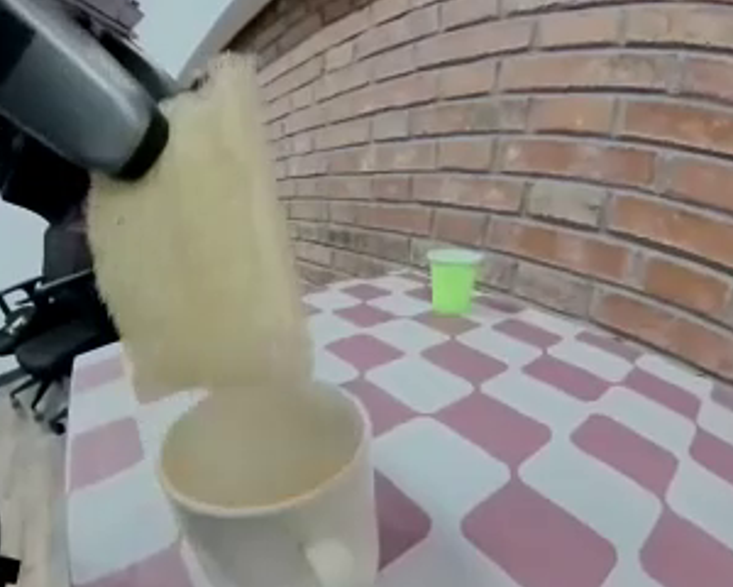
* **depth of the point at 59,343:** 1.39 m.
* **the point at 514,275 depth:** 0.61 m.
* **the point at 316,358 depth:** 0.42 m.
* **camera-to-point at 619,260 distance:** 0.46 m.
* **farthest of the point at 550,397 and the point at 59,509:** The point at 59,509.
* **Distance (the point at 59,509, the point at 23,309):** 1.23 m.
